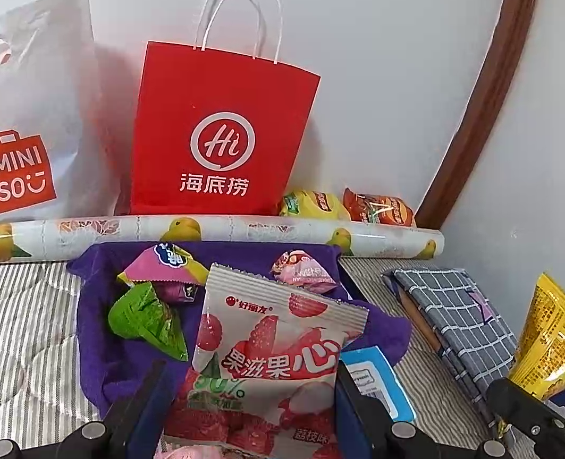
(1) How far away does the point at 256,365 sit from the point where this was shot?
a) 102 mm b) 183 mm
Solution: a
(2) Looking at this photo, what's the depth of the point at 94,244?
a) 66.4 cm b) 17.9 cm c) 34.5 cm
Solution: c
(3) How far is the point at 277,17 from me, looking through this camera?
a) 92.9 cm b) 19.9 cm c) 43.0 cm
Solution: c
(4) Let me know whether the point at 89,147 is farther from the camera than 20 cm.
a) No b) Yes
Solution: b
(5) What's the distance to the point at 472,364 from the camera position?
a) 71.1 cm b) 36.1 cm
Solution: b
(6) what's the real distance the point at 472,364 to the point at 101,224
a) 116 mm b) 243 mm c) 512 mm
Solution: c
